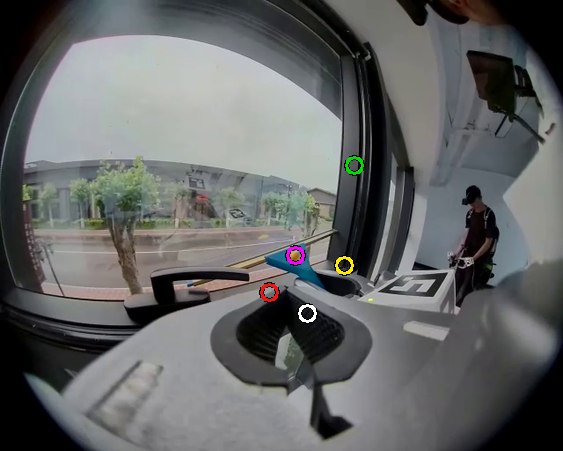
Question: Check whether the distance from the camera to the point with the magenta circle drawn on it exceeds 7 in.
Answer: Yes.

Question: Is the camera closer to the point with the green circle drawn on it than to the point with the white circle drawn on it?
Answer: No.

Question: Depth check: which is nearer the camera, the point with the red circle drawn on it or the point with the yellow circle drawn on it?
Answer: That would be the point with the red circle drawn on it.

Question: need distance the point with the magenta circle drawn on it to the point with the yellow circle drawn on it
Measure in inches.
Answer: The distance is about 7.8 in.

